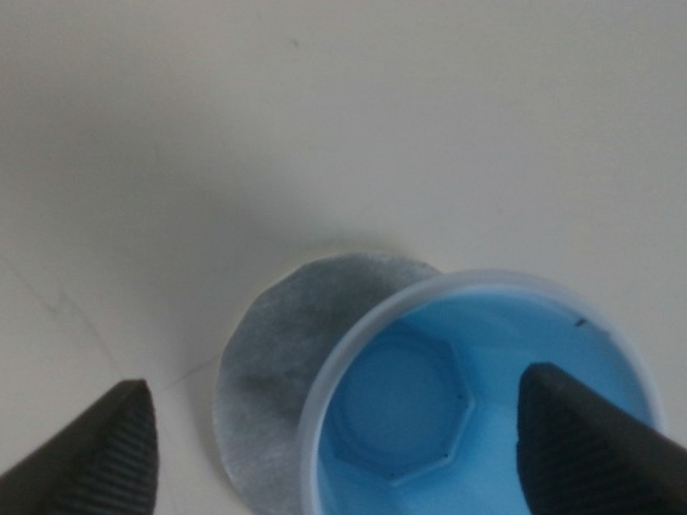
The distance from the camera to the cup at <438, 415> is 19.7 cm.
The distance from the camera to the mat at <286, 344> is 19.0 cm.
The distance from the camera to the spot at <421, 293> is 19.1 cm.
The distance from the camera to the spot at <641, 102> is 21.7 cm.
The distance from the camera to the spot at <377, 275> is 19.5 cm.
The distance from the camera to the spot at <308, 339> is 19.1 cm.
